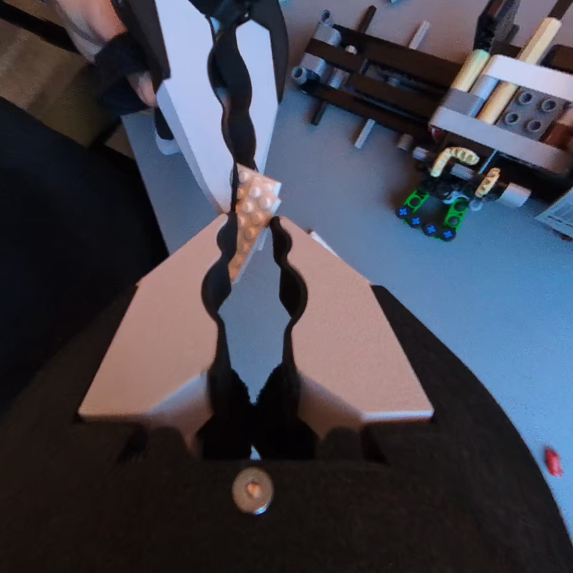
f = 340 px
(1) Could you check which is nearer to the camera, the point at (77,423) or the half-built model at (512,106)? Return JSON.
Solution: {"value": "point at (77,423)"}
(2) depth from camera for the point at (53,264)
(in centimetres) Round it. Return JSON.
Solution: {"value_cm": 25}
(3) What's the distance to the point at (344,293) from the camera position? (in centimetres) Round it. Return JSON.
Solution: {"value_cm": 9}
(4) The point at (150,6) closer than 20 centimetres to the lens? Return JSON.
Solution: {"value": true}
